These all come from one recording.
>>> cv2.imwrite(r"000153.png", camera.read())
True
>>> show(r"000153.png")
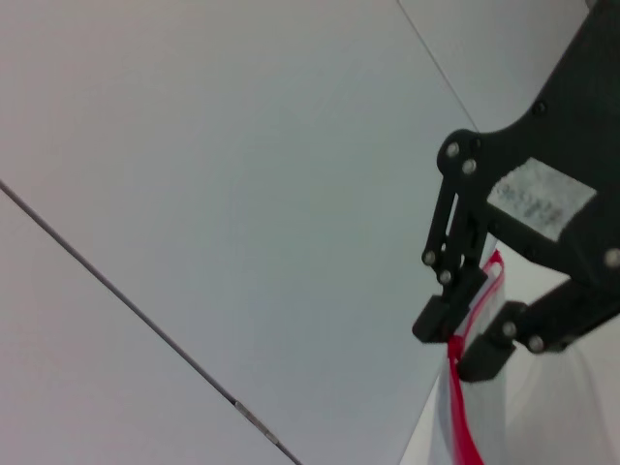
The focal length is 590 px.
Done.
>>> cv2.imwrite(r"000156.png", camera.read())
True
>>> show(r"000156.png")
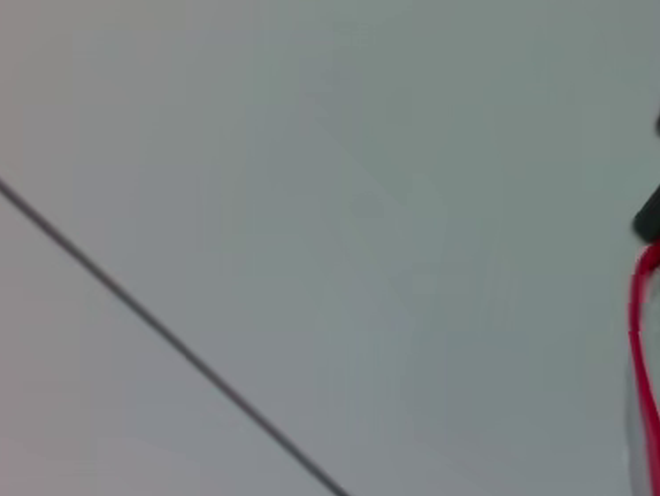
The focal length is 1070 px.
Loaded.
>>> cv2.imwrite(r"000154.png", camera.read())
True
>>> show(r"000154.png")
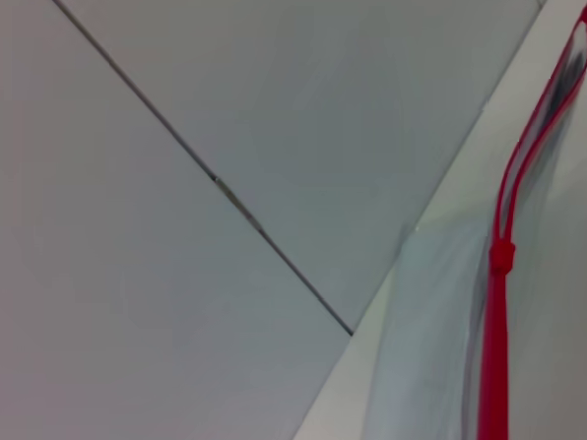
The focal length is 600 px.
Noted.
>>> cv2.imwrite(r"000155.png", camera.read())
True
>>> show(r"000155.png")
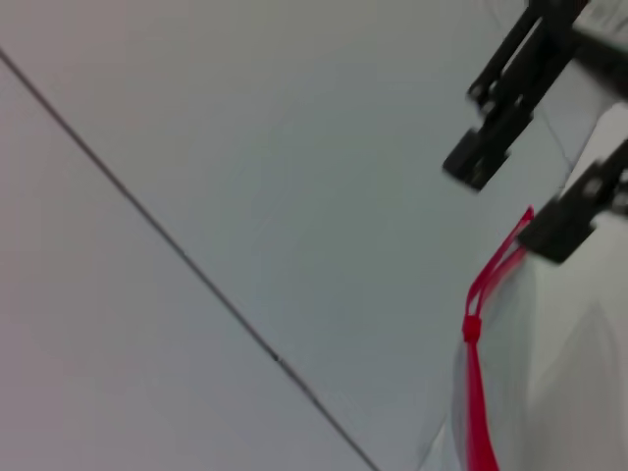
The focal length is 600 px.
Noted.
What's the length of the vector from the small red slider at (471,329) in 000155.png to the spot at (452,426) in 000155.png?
Looks like 0.080 metres.
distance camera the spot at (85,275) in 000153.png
About 0.336 metres from the camera.
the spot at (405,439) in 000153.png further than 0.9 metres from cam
No.
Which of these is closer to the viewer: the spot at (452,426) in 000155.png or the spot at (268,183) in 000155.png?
The spot at (268,183) in 000155.png is closer to the camera.
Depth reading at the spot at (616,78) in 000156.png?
That's 0.524 metres.
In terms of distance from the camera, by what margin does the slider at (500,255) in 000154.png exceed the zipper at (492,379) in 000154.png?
Something like 0.058 metres.
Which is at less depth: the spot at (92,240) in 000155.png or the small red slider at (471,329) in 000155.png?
The spot at (92,240) in 000155.png is closest.
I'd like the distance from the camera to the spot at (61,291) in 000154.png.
Estimated at 0.295 metres.
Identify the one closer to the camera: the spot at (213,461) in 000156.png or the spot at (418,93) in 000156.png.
The spot at (213,461) in 000156.png.
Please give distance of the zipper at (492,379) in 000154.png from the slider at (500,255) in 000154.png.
Approximately 0.092 metres.
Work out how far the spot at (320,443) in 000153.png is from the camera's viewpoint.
0.428 metres from the camera.
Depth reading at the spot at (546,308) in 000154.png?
Roughly 0.353 metres from the viewpoint.
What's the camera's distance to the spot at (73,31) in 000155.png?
Roughly 0.319 metres from the viewpoint.
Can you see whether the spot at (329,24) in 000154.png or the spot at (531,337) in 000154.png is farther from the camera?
Farther: the spot at (329,24) in 000154.png
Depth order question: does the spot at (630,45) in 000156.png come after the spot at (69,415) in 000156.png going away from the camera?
Yes.
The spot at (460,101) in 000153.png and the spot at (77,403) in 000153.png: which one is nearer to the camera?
The spot at (77,403) in 000153.png is closest.
